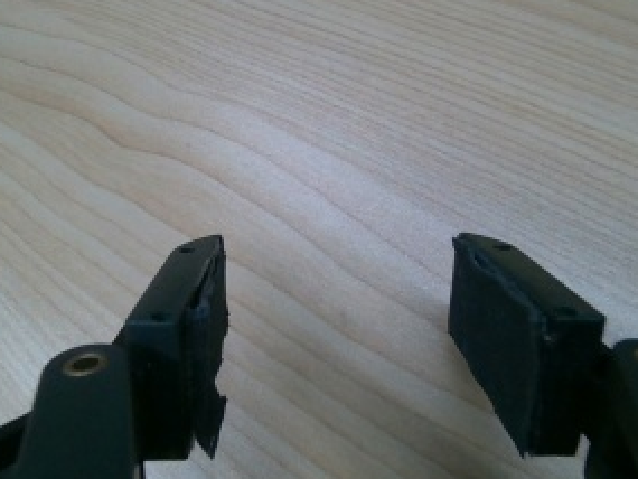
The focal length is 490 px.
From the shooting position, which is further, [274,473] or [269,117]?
[269,117]

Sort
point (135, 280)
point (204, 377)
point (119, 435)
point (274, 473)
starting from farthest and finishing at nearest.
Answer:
point (135, 280) > point (274, 473) > point (204, 377) > point (119, 435)

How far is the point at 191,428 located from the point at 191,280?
0.023 meters

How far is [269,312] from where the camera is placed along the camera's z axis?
4.91 inches

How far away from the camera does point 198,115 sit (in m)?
0.159

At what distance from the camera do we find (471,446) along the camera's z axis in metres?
0.105

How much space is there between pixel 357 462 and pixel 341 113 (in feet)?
0.319

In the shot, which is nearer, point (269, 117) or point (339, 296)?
point (339, 296)

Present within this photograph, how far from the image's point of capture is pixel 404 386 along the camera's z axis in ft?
0.369

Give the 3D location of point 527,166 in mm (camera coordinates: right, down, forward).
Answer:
(55, -20, 132)

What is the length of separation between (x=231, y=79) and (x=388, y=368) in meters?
0.108

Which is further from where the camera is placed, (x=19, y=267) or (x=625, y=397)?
(x=19, y=267)

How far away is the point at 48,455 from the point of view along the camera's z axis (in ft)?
0.161

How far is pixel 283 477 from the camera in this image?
4.23 inches

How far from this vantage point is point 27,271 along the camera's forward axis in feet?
0.465

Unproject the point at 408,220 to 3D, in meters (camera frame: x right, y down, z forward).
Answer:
(0.024, -0.005, 0.130)

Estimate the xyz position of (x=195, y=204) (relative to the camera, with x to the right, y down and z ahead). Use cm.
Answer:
(-3.7, -1.0, 14.3)

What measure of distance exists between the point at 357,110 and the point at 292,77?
0.088 ft

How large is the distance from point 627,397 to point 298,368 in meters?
0.072

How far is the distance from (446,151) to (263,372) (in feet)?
0.256

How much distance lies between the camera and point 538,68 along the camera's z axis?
0.145 meters

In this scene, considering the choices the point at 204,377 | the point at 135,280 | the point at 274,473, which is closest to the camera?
the point at 204,377

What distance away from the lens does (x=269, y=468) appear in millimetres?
109
